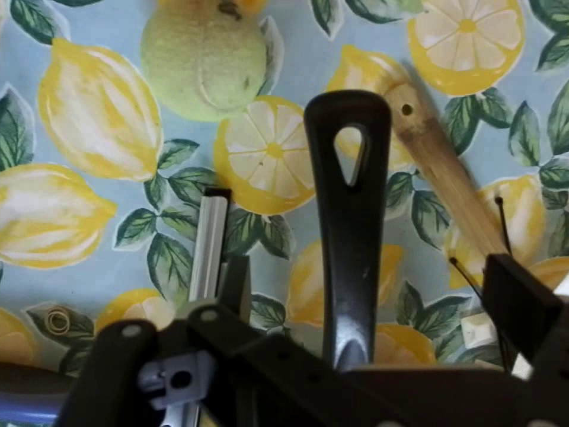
Along the camera's viewing axis, the metal bar @ <208, 249> is 29 cm out.
The camera sees the handle @ <353, 225> at a depth of 18 cm.
Depth comparison of point <322, 363> and point <37, 179>: the farther is point <37, 179>.
The wooden utensil @ <439, 166> appears at a camera distance of 29 cm.
